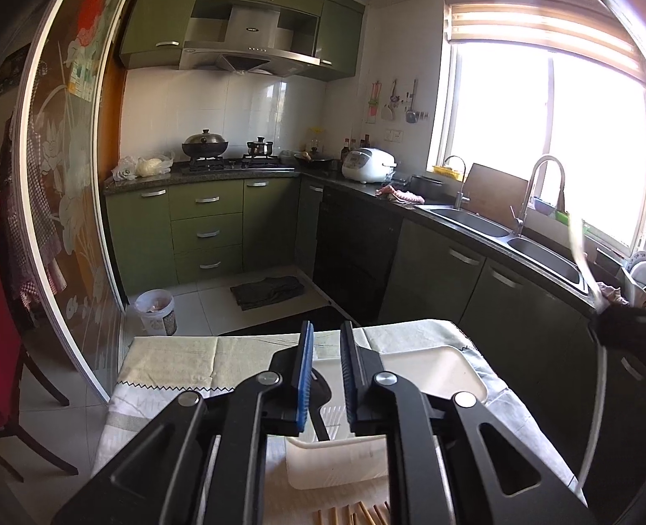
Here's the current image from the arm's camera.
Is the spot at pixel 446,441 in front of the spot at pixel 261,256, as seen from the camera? yes
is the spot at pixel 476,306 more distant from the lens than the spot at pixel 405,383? yes
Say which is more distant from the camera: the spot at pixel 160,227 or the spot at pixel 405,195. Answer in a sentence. Of the spot at pixel 160,227 and the spot at pixel 405,195, the one sitting further away is the spot at pixel 160,227.
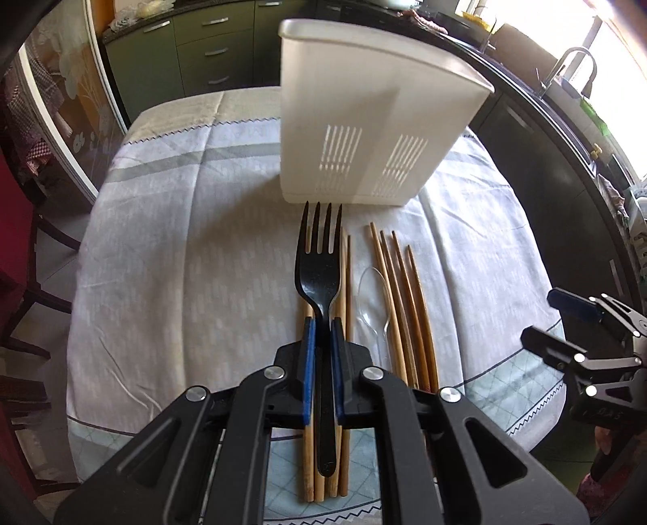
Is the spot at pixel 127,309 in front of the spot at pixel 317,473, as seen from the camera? no
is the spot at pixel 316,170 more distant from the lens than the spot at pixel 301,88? yes
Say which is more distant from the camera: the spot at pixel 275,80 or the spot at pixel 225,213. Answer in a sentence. Of the spot at pixel 275,80 and the spot at pixel 225,213, the one sitting further away is the spot at pixel 275,80.
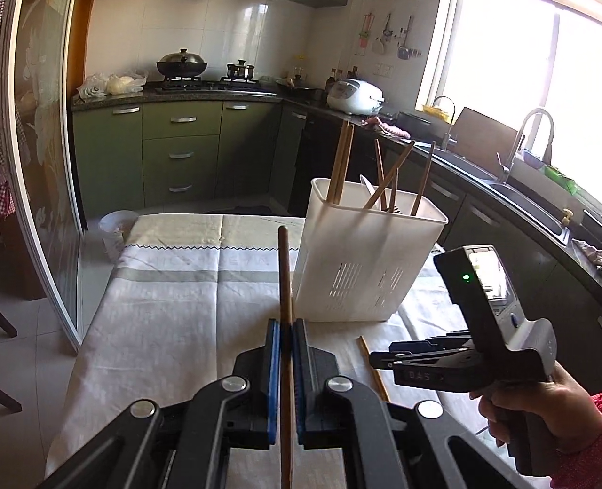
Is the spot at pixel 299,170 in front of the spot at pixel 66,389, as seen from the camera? no
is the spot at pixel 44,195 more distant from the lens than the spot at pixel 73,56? no
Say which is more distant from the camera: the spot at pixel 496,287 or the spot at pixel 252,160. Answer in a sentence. Of the spot at pixel 496,287 and the spot at pixel 252,160, the one sitting further away is the spot at pixel 252,160.
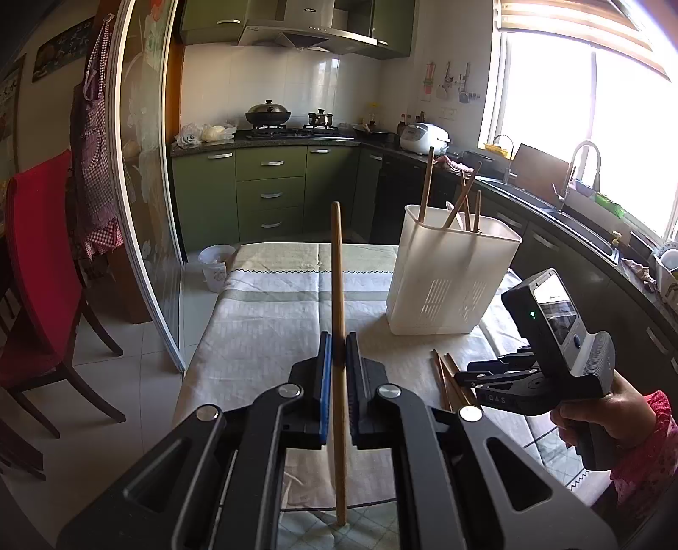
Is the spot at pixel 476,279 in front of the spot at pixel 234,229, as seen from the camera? yes
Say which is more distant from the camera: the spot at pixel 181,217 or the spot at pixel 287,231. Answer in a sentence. Of the spot at pixel 181,217 and the spot at pixel 287,231, the one sitting further away is the spot at pixel 287,231.
